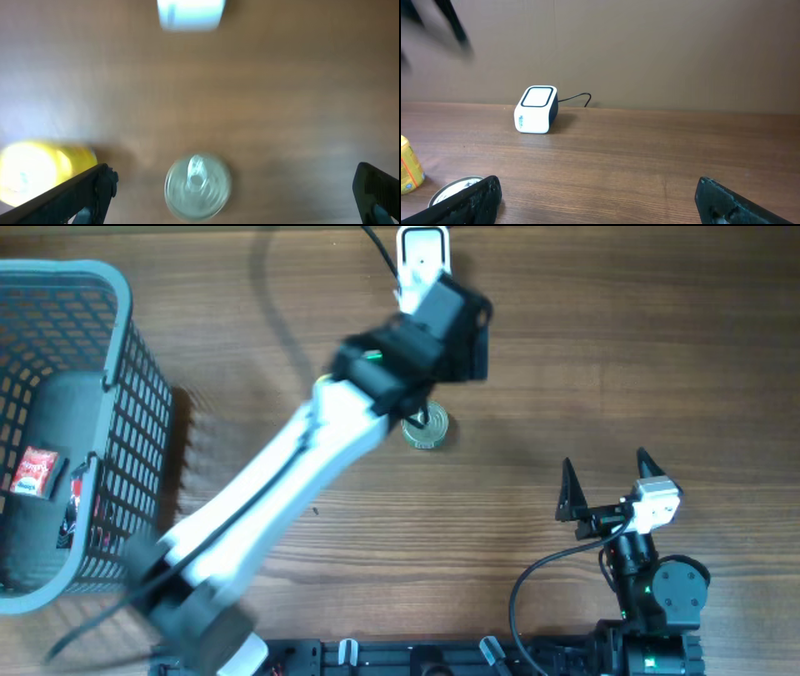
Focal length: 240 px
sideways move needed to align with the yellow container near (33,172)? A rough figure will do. 172 millimetres left, roughly.
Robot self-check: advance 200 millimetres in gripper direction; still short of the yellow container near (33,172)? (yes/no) no
